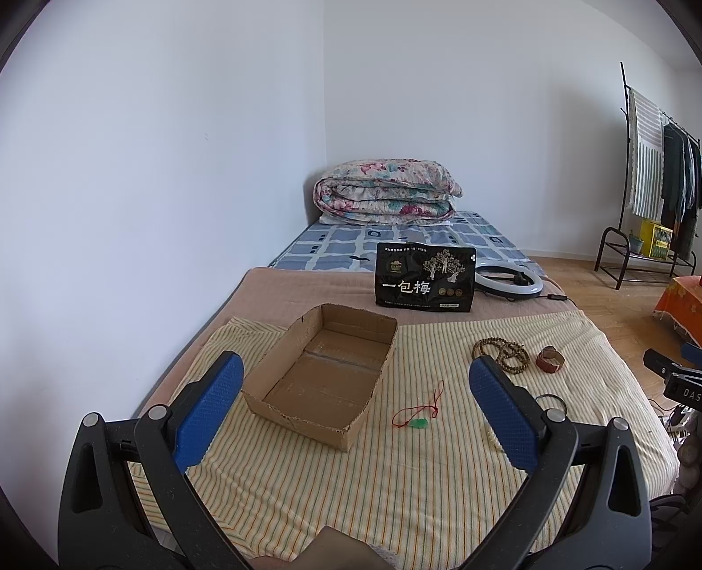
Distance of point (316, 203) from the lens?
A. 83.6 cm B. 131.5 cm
B
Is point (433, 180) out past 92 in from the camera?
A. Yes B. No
B
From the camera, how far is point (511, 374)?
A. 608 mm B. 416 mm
B
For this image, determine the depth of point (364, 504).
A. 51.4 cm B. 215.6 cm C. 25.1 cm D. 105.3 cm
C
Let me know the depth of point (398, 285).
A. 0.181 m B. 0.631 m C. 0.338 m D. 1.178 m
B
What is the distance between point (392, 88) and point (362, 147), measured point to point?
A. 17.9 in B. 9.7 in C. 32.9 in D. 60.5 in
A
